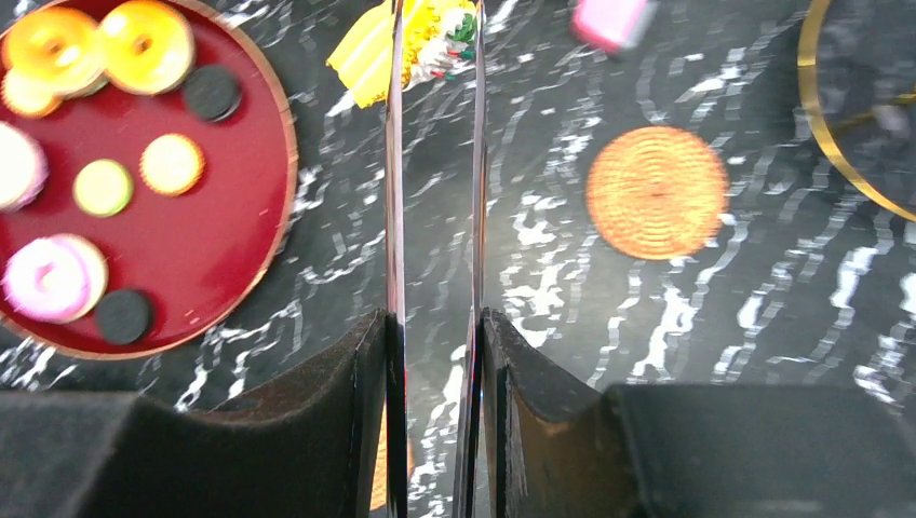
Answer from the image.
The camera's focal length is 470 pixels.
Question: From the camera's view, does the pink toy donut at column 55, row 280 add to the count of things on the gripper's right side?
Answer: no

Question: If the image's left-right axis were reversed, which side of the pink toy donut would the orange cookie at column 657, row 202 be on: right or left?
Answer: left

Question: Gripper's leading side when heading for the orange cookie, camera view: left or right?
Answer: right

